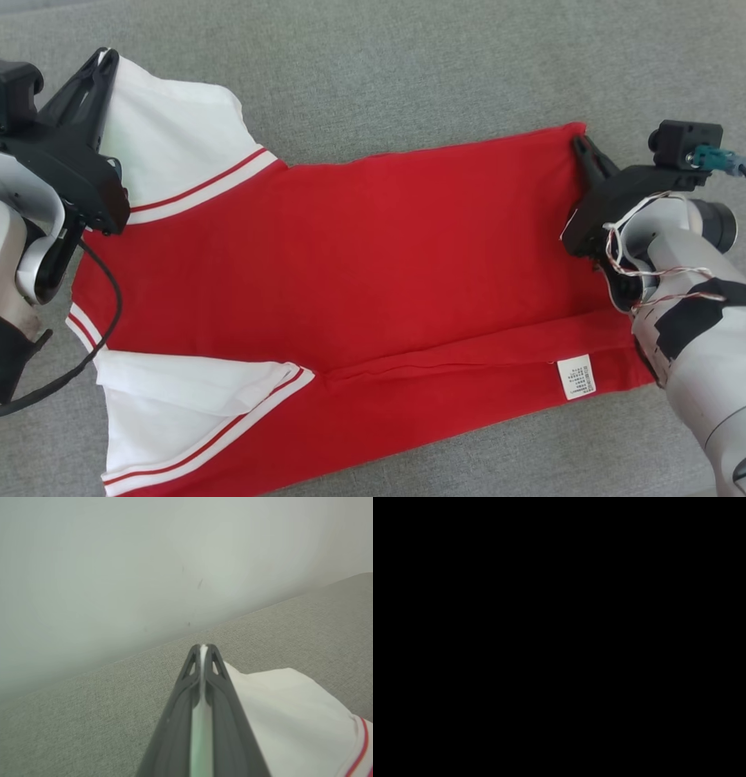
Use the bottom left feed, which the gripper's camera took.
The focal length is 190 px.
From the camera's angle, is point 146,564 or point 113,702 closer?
point 113,702

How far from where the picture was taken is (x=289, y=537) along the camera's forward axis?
1.284 feet

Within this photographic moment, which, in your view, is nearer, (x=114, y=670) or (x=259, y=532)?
(x=114, y=670)

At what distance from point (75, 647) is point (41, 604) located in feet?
0.273

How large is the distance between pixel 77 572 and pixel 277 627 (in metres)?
0.296

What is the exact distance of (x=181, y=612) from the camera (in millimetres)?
383

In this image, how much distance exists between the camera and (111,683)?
0.693 ft

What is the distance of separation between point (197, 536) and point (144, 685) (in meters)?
0.249

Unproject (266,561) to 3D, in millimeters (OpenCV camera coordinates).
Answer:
(176, -166, 403)

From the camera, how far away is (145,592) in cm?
32.6

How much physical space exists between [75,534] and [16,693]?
0.911 feet

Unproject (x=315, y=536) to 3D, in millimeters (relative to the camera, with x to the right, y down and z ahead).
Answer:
(307, -240, 423)

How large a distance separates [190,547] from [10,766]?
0.338 m

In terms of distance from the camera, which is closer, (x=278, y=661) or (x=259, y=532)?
(x=278, y=661)

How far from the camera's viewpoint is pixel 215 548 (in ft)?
1.103

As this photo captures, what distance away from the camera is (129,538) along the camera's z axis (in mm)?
272

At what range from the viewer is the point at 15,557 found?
0.755ft

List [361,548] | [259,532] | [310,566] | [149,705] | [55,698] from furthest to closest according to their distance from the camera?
[361,548]
[310,566]
[259,532]
[55,698]
[149,705]

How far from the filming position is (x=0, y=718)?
7.31 inches

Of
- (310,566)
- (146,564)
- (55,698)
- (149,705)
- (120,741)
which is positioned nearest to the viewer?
(120,741)

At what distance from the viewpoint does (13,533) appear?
8.59 inches

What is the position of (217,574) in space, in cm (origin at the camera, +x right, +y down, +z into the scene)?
(6.2, -12.2, 36.8)

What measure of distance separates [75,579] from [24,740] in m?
0.201
